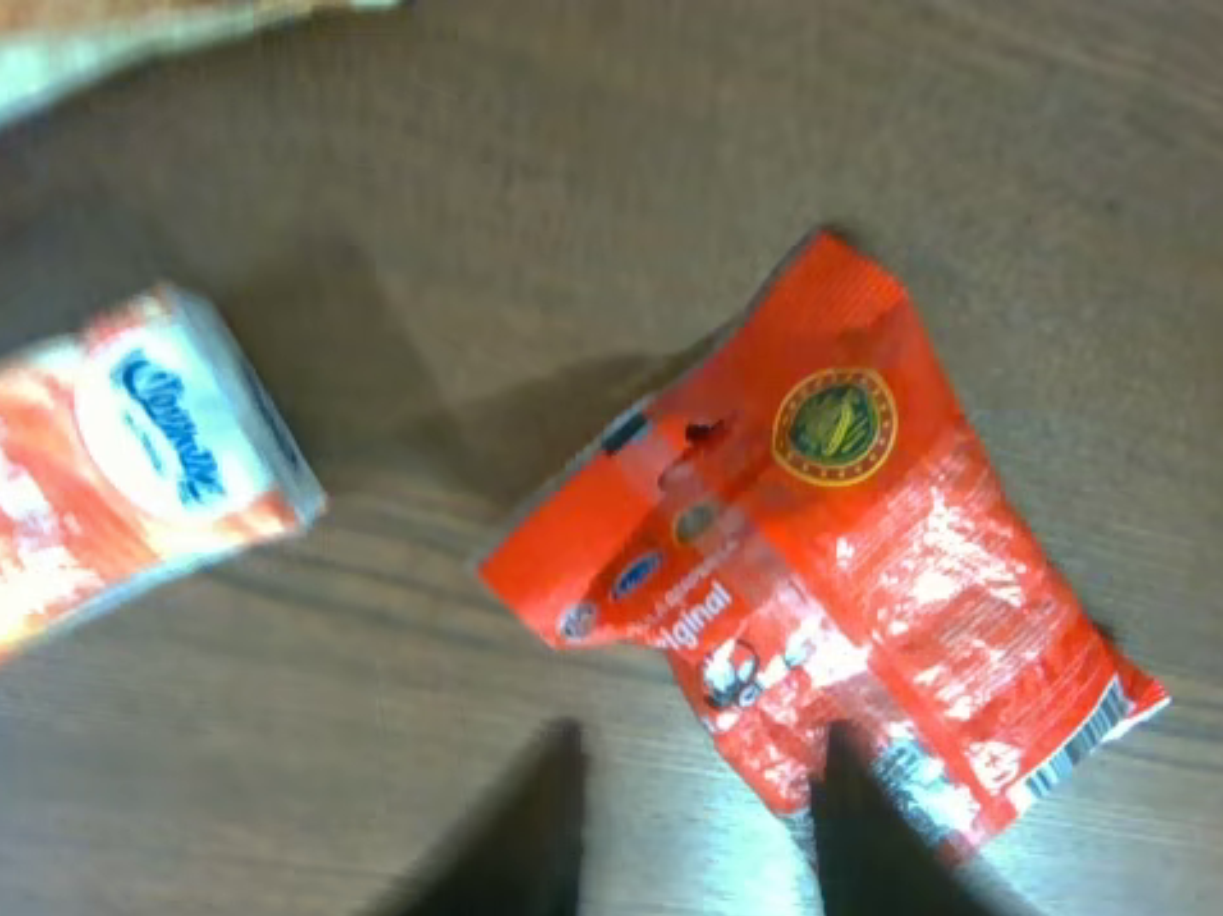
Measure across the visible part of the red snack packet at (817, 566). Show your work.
Actual size ≈ 13.6 cm
Opposite edges: (657, 394), (1036, 800)
Apparent size = √((1036 − 657)² + (800 − 394)²) = 555 px
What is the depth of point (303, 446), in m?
0.191
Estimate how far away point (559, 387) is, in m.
0.200
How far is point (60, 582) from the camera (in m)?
0.156
